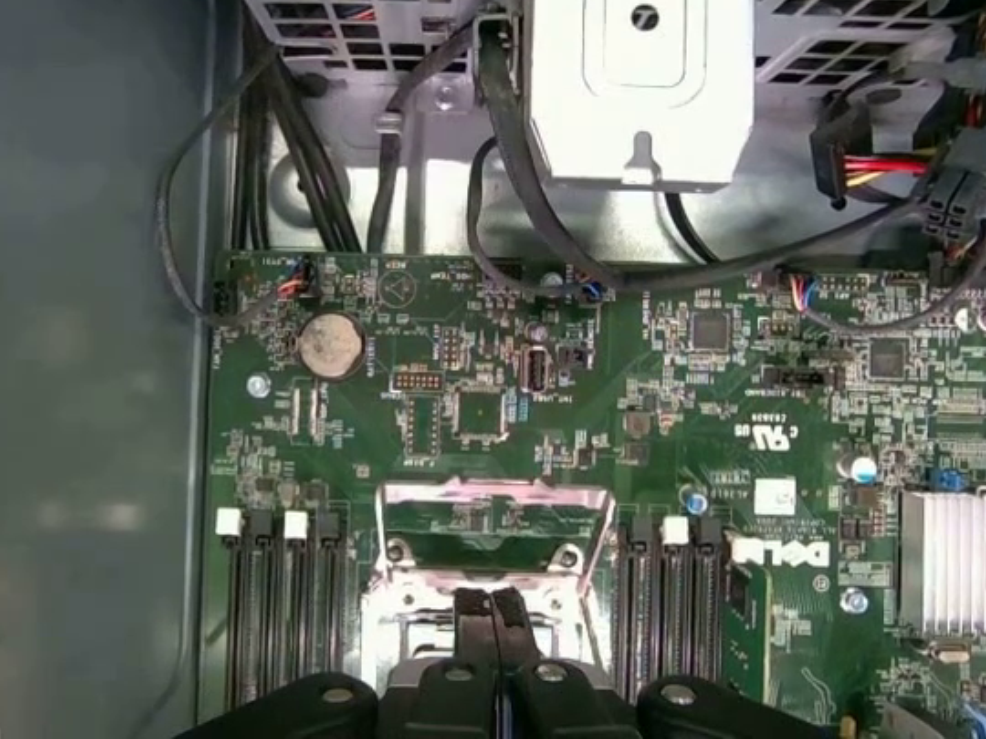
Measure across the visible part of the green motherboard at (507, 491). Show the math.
Actual size ≈ 22.6 cm
Opposite edges: (208, 483), (902, 503)
Size in the image = sqrt((902 - 208)^2 + (503 - 483)^2) = 694 px
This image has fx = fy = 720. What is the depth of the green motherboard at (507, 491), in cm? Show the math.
Depth = focal length * actual size / size in the image = 720 * 22.6 / 694 = 23.4 cm
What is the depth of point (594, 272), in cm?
20.2
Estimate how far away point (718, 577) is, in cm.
22.6
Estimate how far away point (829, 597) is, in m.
0.23
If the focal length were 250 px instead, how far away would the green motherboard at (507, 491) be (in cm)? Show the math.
Depth = focal length * actual size / size in the image = 250 * 22.6 / 694 = 8.1 cm
